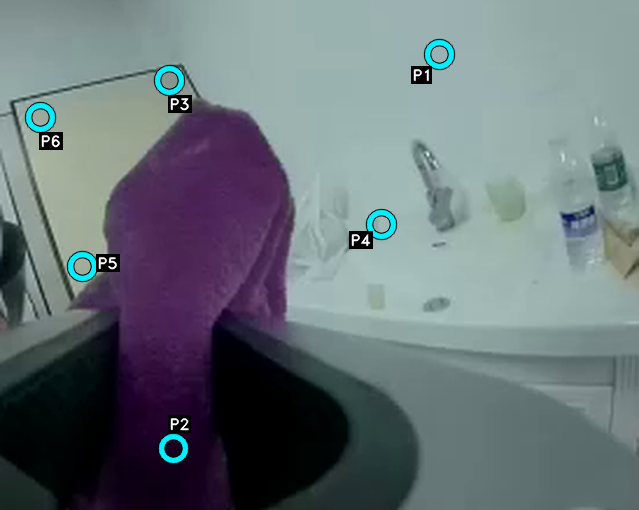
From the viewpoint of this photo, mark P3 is 1475 millimetres away.
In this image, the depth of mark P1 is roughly 850 millimetres.
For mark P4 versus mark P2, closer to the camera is mark P2.
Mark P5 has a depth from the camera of 1193 millimetres.
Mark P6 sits 1083 millimetres from the camera.
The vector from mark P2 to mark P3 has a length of 1788 millimetres.
